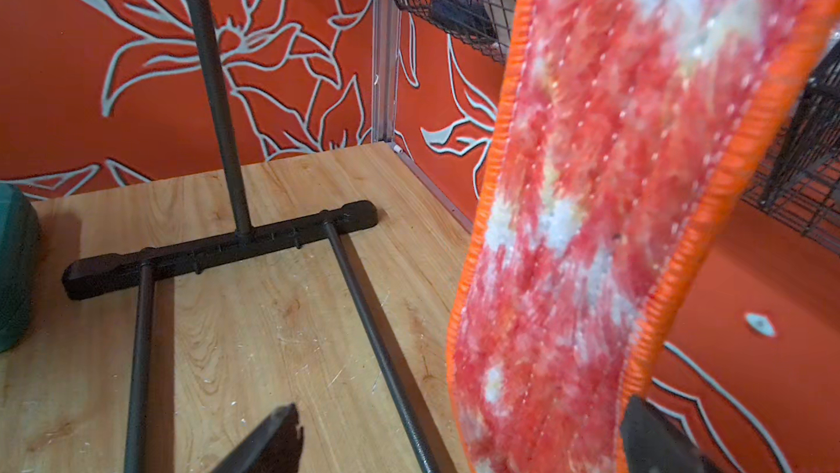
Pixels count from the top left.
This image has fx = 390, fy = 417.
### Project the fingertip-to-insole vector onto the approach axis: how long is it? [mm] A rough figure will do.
48

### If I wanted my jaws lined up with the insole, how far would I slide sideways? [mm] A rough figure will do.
right by 55

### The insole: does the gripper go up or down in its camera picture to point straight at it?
up

